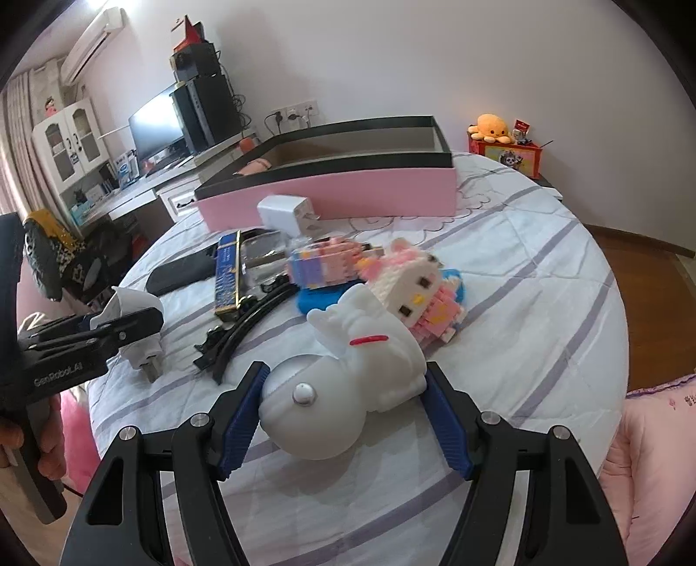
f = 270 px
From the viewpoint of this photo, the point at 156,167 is 1.266 m away.
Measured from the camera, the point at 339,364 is 0.098 m away.
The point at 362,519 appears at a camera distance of 0.078 m.
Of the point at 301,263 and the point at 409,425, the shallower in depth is the point at 409,425.
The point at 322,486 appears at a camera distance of 0.092 m.
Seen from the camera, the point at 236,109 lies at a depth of 1.064 m.
